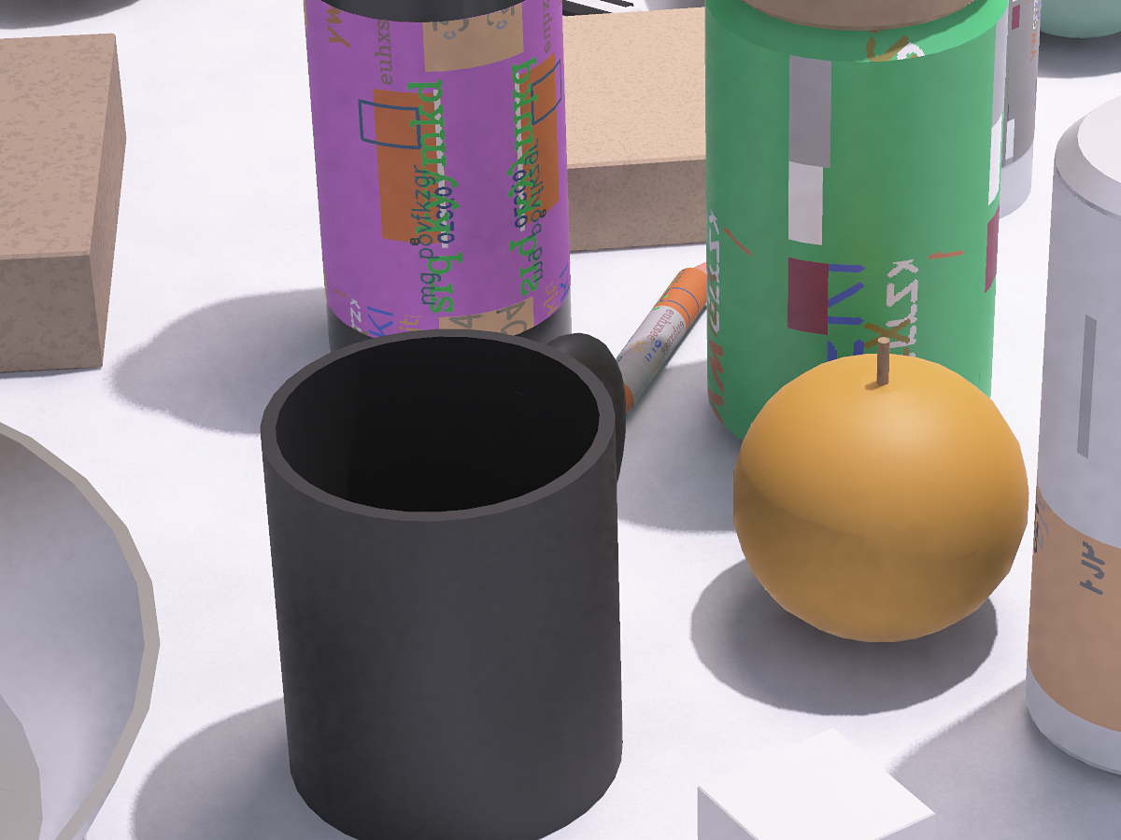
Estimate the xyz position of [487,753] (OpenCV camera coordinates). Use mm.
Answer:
(-14, 65, 681)

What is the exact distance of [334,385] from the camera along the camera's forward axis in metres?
0.701

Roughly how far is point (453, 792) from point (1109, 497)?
0.455 ft

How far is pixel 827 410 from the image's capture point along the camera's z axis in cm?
72.4

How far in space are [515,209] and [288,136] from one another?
153 millimetres

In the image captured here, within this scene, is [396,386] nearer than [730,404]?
Yes

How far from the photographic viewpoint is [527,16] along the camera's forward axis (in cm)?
79.0

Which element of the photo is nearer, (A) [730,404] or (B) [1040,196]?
(A) [730,404]

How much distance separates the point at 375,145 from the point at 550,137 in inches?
1.66

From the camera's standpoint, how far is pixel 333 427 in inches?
27.78

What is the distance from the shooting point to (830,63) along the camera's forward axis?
2.430ft

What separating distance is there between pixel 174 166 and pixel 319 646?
287 millimetres

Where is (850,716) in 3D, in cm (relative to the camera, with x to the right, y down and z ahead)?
(6.0, 6.1, 72.8)

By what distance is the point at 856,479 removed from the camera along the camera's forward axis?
71.4cm

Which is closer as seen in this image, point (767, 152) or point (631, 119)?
point (767, 152)

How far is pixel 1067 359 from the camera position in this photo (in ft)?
2.182

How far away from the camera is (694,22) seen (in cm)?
94.3
